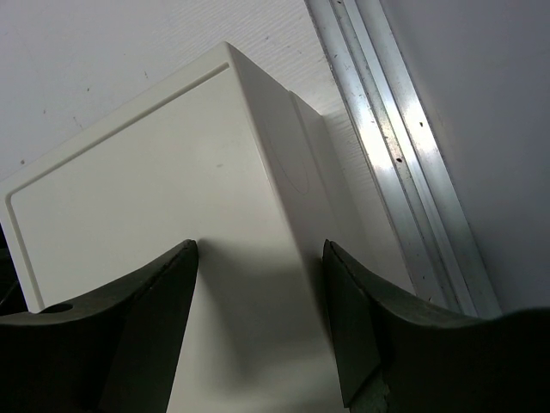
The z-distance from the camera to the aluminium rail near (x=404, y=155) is 282mm.
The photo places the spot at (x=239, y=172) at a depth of 140mm.
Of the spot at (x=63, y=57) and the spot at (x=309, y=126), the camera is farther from the spot at (x=63, y=57).
